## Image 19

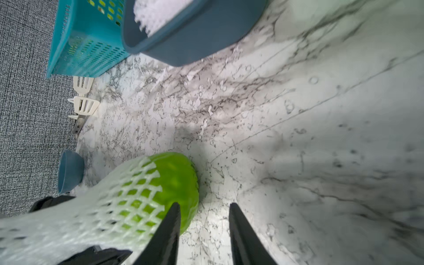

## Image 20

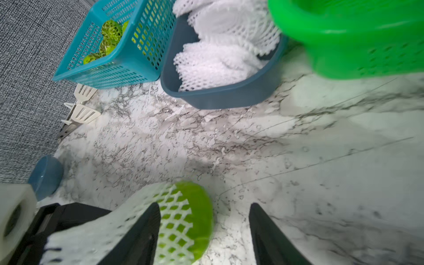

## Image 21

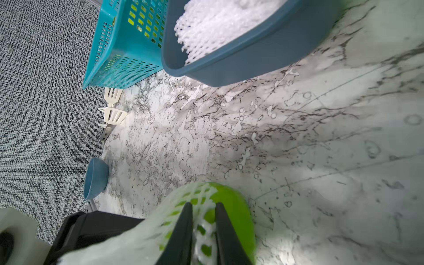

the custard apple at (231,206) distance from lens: 11.4 centimetres
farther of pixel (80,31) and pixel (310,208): pixel (80,31)
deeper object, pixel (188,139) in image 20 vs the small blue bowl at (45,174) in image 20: the small blue bowl at (45,174) in image 20
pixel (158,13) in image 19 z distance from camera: 14.2 centimetres
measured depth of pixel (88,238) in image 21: 13.2 centimetres
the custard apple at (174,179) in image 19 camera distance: 12.7 centimetres
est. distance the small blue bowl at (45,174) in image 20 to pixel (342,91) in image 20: 63.1 centimetres
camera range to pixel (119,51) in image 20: 23.6 centimetres
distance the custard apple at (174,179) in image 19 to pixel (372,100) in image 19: 14.4 centimetres
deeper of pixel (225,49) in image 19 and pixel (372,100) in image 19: pixel (225,49) in image 19
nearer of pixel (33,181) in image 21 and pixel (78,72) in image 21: pixel (33,181) in image 21
